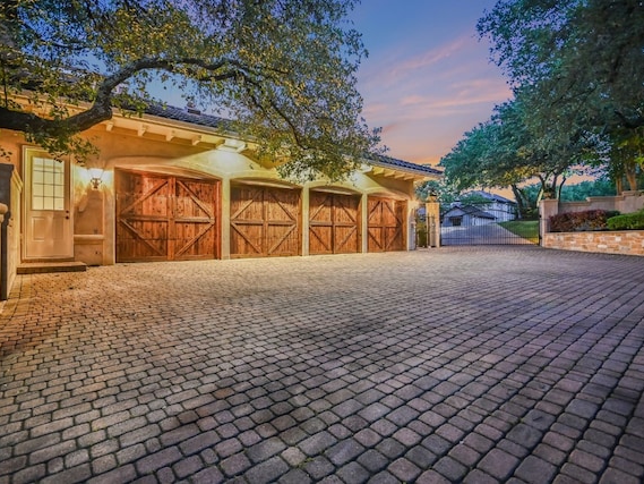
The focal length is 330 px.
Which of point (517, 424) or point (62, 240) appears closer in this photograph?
point (517, 424)

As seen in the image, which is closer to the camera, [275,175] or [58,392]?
[58,392]

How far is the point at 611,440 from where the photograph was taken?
1.52 meters

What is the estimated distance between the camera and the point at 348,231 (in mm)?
13304

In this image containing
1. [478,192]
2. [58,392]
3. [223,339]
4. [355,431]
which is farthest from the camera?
[478,192]

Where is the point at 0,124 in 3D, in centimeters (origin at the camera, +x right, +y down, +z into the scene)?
(-371, -136, 386)

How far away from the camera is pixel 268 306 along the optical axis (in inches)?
163

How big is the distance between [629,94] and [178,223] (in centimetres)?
1090

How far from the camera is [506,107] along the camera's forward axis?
1881 cm

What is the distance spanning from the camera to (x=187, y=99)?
597 centimetres

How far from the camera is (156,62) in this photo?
460 centimetres

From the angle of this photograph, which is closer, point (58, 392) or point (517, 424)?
point (517, 424)

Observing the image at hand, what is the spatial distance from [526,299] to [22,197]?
949cm

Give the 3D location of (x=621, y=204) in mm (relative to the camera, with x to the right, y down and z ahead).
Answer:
(12363, -1541, 13579)

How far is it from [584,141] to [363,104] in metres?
14.0

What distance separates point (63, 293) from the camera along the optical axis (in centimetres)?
476

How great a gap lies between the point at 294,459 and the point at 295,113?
21.5ft

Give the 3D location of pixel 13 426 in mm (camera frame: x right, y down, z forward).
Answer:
(-1547, 924, 1678)

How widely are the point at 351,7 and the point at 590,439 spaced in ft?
25.1

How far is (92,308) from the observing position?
393 centimetres

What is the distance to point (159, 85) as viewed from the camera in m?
5.26

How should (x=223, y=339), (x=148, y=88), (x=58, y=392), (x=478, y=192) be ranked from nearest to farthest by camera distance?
(x=58, y=392)
(x=223, y=339)
(x=148, y=88)
(x=478, y=192)

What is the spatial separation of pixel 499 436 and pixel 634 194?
652 inches
